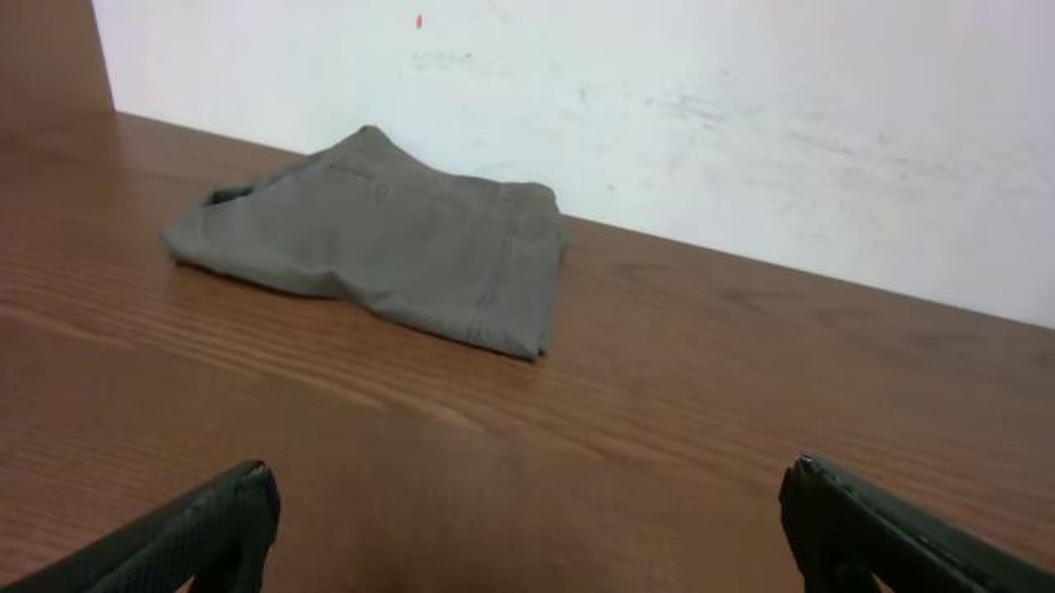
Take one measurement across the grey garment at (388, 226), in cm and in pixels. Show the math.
True size ~ 27.0 cm
Edges: (247, 186), (556, 274)
Apparent size = sqrt((556 - 247)**2 + (274 - 186)**2) = 321 px
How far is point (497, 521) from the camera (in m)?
0.27
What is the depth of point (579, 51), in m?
0.51
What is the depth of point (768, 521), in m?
0.30
